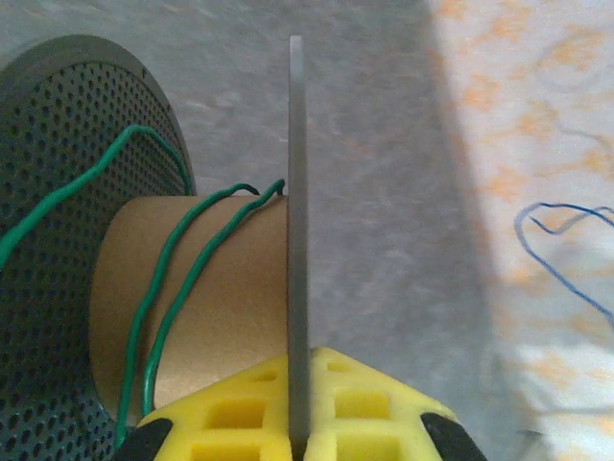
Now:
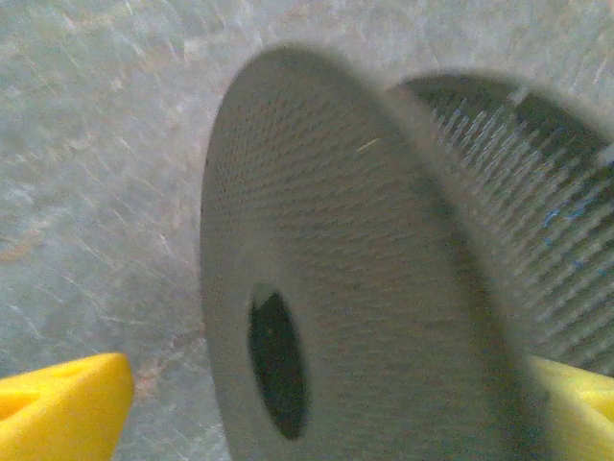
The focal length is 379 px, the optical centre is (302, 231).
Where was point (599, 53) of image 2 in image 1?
[421, 108]
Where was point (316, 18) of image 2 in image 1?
[182, 18]
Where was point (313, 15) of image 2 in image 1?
[179, 15]
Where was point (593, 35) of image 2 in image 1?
[418, 94]
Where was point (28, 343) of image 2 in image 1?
out of view
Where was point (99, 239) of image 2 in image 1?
out of view
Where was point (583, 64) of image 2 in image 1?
[409, 114]
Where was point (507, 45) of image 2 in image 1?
[351, 83]
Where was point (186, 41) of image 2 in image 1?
[43, 0]
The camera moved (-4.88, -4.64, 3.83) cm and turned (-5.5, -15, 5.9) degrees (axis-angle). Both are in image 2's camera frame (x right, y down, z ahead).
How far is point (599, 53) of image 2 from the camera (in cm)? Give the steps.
Same point in image 1: (421, 108)
Lens distortion: small
Without the rotation = (421, 108) rotated by (5.5, 15, -5.9) degrees = (532, 28)
Shift in x = 532 − 599 = -67 px
Pixels from centre = 532 − 302 = 230 px
Depth = (focal length × move right − pixels from centre × move ahead) / shift = (379 × (-4.88) − 230 × 3.83) / (-67) = (-1849.52 − 880.9) / (-67) = -2730.42 / (-67) = 40.8 cm
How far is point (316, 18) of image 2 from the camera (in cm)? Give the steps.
Same point in image 1: (182, 18)
Lens distortion: small
Without the rotation = (182, 18) rotated by (5.5, 15, -5.9) degrees = (258, -10)
Shift in x = 258 − 316 = -58 px
Pixels from centre = 258 − 302 = -44 px
Depth = (focal length × move right − pixels from centre × move ahead) / shift = (379 × (-4.88) − (-44) × 3.83) / (-58) = (-1849.52 − (-168.52)) / (-58) = -1681 / (-58) = 29.0 cm
